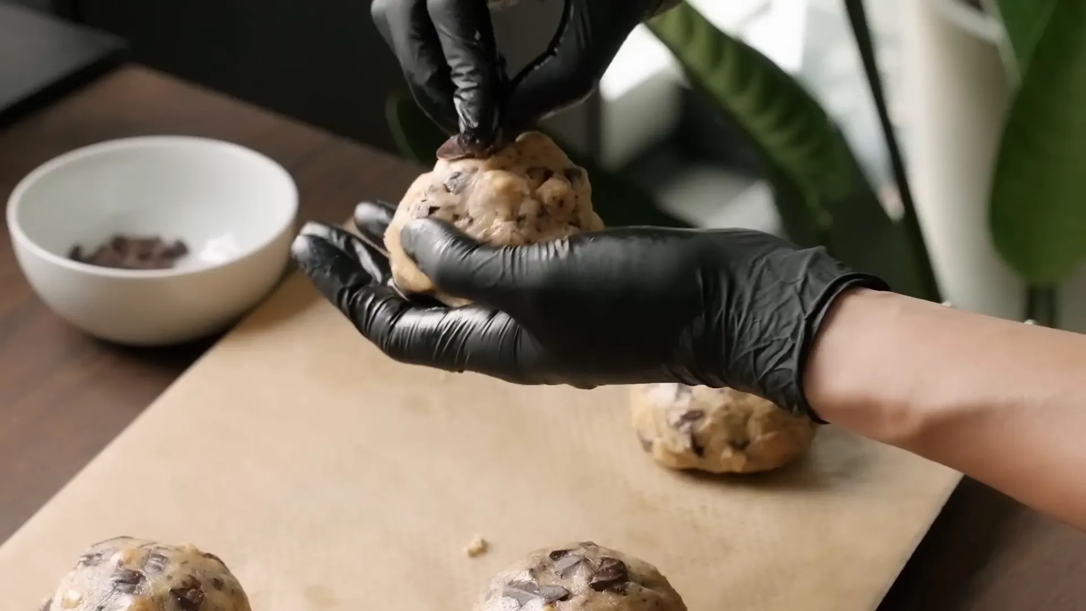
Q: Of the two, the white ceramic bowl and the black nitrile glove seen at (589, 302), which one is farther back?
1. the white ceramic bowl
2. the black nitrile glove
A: 1
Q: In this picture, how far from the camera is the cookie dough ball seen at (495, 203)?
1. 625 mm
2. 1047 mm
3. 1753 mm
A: 1
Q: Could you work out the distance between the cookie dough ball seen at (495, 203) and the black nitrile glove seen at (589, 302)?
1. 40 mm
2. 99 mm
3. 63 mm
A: 3
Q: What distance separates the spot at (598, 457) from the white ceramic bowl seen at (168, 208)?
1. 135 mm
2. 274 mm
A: 2
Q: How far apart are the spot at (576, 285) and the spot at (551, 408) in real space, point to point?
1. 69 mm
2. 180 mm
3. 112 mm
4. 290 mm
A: 2
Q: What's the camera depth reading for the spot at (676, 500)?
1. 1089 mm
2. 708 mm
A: 2
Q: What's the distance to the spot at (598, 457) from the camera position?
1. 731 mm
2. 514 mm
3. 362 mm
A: 1
